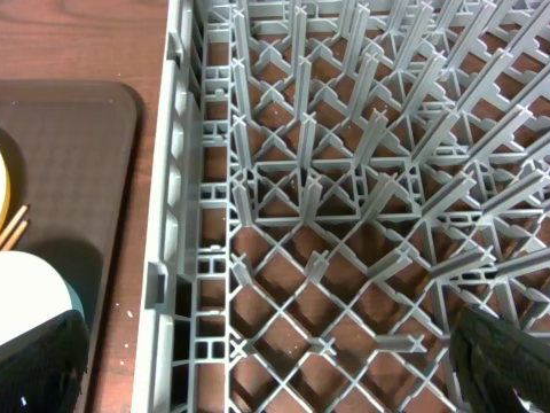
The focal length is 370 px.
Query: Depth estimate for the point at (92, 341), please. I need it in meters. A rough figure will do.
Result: 0.30 m
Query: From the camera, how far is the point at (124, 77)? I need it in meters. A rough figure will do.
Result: 0.40 m
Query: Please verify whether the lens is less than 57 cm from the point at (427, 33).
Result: yes
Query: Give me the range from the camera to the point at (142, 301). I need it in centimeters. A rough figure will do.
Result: 22 cm
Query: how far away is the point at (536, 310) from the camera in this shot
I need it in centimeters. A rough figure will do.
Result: 31 cm
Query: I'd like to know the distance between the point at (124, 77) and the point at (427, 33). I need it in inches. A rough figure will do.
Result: 13 in
